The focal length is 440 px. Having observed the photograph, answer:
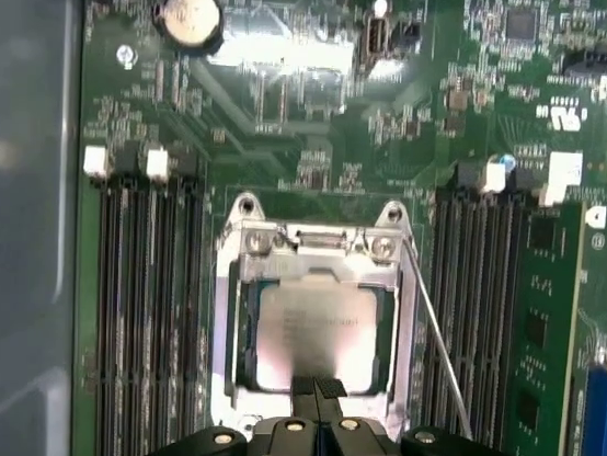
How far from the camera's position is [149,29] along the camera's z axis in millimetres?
158

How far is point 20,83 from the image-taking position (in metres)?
0.12

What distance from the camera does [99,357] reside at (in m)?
0.16

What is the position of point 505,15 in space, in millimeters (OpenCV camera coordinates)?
(78, -81, 168)

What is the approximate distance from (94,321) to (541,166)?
183mm

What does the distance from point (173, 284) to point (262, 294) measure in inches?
1.33

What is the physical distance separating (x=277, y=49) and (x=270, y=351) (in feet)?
0.37

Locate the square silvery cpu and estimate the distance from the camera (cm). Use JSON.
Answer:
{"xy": [317, 329], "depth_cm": 16.1}

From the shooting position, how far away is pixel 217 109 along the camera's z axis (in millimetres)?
162

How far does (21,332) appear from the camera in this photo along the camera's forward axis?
13.1cm

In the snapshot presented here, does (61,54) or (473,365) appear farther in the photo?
(473,365)

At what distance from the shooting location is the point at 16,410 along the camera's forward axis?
0.13 m

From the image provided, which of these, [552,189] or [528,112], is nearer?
[552,189]

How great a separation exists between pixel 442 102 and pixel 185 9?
0.10 m

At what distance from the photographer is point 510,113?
0.17 m

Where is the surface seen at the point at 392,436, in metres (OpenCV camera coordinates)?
(0.035, 0.082, 0.170)

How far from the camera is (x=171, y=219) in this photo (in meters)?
0.16

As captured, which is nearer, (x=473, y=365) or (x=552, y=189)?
(x=552, y=189)
